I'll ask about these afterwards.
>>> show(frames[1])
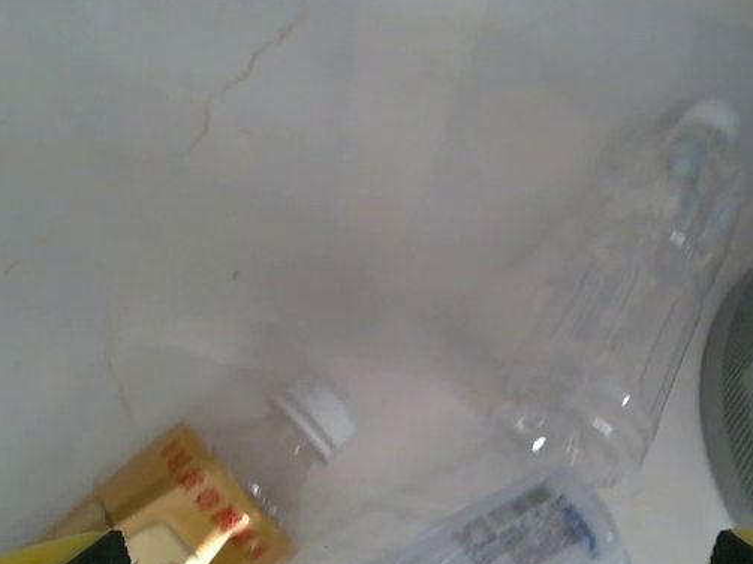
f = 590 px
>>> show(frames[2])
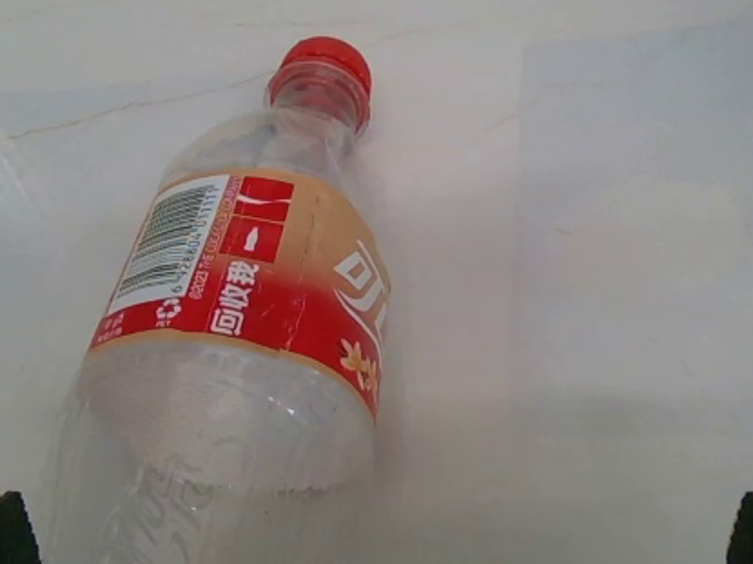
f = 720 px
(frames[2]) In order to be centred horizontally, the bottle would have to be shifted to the right.
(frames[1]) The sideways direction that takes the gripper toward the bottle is right.
